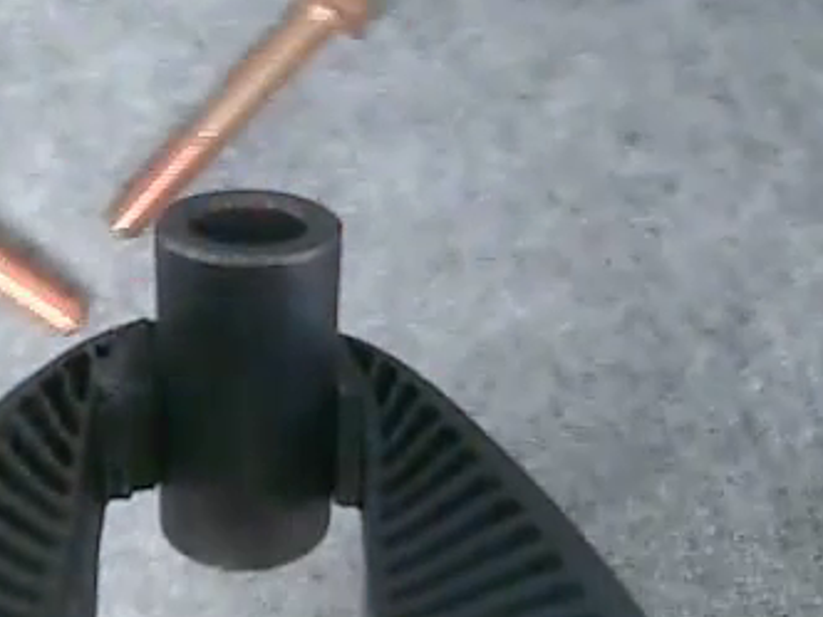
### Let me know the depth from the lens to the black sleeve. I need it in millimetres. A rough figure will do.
105 millimeters

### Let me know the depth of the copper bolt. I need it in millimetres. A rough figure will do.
238 millimeters

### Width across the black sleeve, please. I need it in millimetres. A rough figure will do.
19 millimeters

